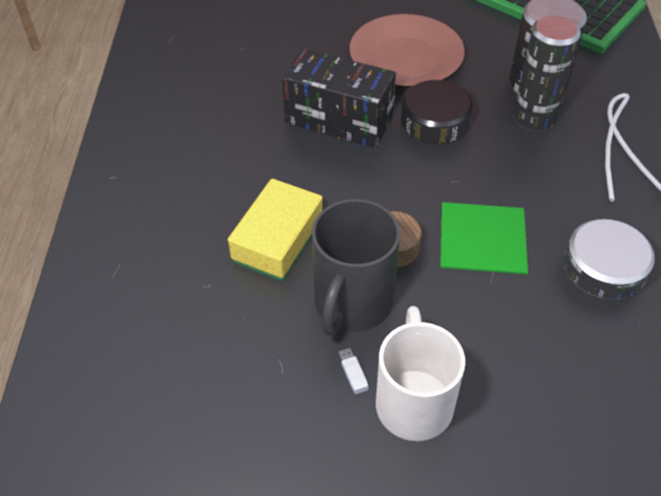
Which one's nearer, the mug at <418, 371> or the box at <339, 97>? The mug
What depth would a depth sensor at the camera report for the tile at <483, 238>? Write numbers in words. Eight hundred seventy-three millimetres
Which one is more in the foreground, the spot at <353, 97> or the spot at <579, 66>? The spot at <353, 97>
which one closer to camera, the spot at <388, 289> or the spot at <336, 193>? The spot at <388, 289>
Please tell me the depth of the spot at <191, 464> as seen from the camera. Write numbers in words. Seven hundred sixteen millimetres
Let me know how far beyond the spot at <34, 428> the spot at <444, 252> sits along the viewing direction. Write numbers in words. One hundred twenty-two millimetres
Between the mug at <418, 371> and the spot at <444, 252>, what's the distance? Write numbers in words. One hundred fifty-one millimetres
